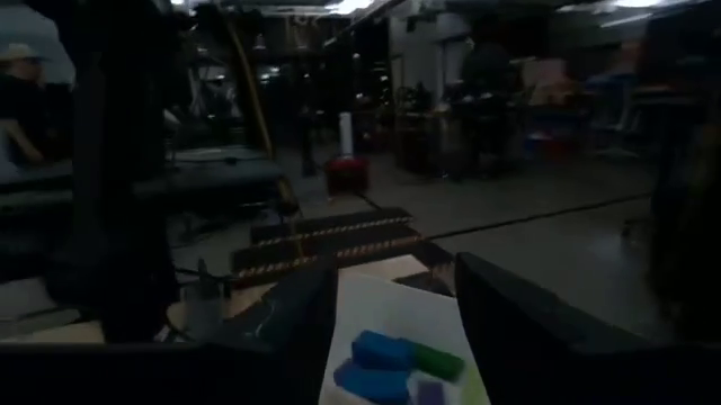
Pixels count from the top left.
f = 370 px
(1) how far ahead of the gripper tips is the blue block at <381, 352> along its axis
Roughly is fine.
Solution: About 20 centimeters, forward only.
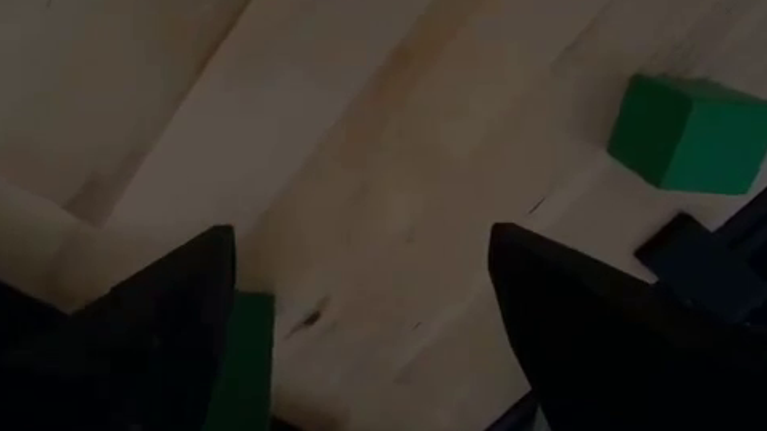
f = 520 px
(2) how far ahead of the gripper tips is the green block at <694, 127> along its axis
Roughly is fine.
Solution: About 5 centimeters, forward only.
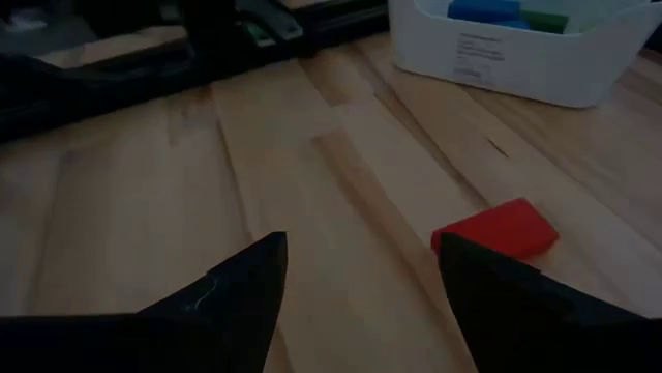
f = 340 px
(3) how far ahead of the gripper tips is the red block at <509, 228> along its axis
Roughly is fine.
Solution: About 7 centimeters, forward only.
